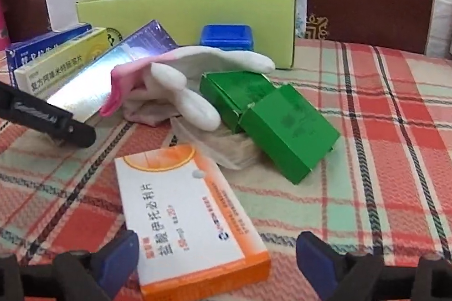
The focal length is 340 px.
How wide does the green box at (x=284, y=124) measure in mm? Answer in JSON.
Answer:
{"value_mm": 61}
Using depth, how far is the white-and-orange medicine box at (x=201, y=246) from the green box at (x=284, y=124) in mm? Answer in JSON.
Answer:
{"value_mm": 115}
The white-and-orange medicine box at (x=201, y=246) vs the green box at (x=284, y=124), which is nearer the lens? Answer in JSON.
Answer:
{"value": "white-and-orange medicine box"}
